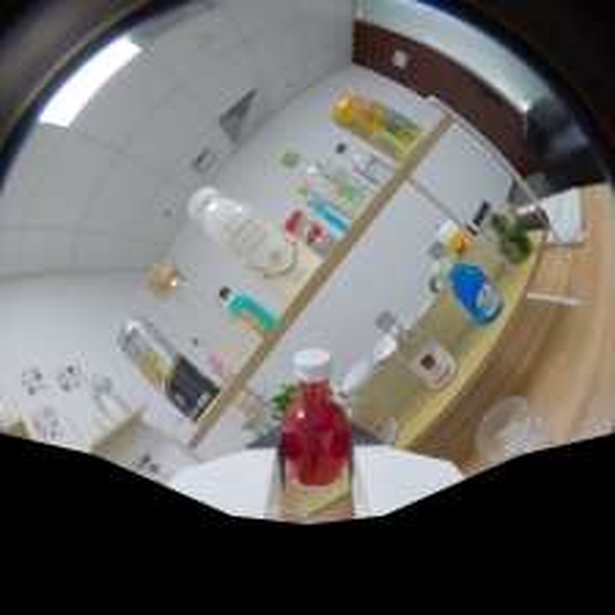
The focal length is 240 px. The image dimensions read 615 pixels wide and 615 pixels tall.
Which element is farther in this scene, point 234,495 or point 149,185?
point 149,185

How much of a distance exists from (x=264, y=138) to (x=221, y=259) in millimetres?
1299

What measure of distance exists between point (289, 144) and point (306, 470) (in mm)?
2444

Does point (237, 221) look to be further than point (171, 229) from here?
No

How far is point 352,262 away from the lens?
6.405 feet

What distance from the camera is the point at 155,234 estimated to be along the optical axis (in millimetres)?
1828

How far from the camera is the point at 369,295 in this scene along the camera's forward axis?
1967 mm

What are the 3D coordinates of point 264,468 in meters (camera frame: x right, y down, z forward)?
(-0.018, 0.066, 0.083)

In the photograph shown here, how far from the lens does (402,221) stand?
1.874 meters

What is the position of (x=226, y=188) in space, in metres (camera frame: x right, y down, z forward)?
(-0.776, -1.160, 1.994)

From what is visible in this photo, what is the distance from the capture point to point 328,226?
1.951m

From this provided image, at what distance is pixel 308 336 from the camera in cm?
205.1

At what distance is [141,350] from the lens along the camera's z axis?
8.68 inches

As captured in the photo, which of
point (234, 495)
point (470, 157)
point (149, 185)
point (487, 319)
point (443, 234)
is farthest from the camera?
point (470, 157)

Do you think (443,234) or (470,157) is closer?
(443,234)

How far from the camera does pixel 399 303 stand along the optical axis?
194.9cm

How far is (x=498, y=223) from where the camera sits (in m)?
0.185

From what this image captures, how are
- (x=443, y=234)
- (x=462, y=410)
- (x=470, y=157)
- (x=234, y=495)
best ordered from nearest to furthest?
(x=234, y=495) → (x=462, y=410) → (x=443, y=234) → (x=470, y=157)

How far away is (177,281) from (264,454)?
0.196 metres

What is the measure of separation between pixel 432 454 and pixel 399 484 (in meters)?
0.349

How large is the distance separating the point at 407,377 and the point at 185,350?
165.9 cm

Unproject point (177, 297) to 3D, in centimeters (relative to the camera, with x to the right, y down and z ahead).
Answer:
(-13.0, -1.1, 21.4)

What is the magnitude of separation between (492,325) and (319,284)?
0.180 m
